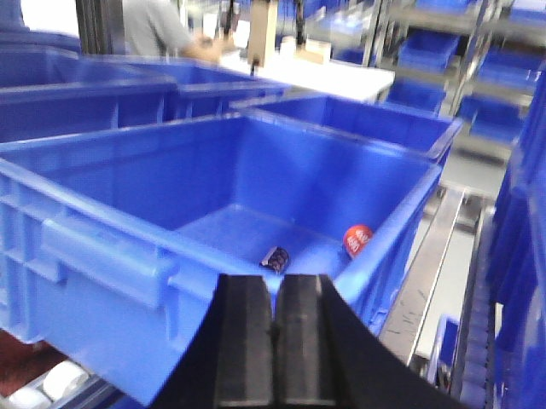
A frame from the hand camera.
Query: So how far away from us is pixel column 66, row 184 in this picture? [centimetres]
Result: 41.7 cm.
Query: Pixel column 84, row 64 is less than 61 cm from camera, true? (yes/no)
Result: No.
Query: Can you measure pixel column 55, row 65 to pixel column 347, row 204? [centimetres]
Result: 59.8 cm.
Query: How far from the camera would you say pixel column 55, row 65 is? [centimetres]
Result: 80.9 cm.
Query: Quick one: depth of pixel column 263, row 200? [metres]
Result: 0.682 m.
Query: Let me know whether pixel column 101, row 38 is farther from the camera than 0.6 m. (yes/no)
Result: Yes.
